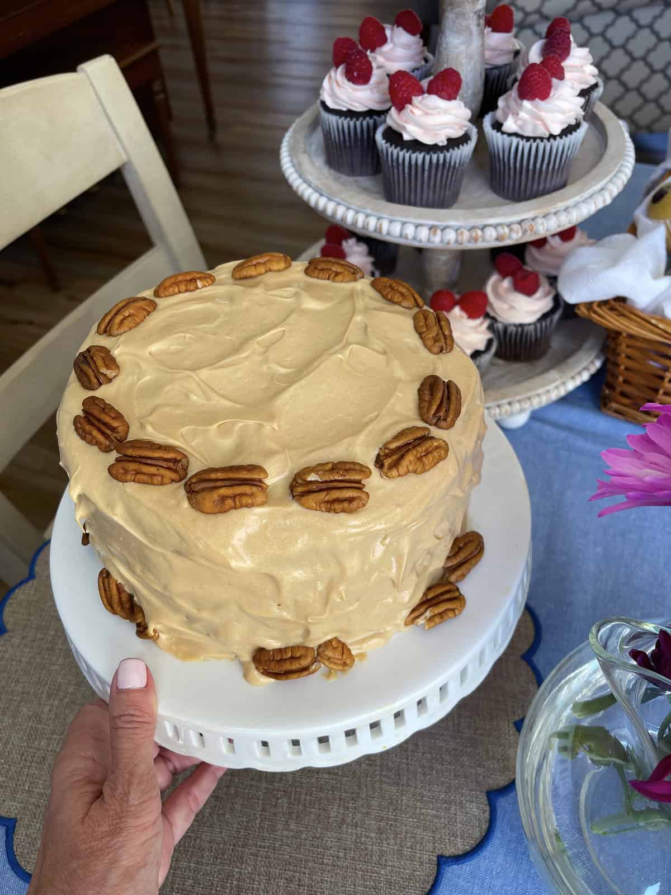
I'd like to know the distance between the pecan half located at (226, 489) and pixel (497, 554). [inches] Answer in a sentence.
My estimate is 7.0 inches.
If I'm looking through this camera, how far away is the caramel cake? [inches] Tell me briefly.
Depth: 22.3 inches.
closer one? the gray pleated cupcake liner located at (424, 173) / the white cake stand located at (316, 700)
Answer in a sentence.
The nearer one is the white cake stand.
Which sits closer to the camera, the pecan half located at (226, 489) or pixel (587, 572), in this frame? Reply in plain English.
The pecan half located at (226, 489), by the look of it.
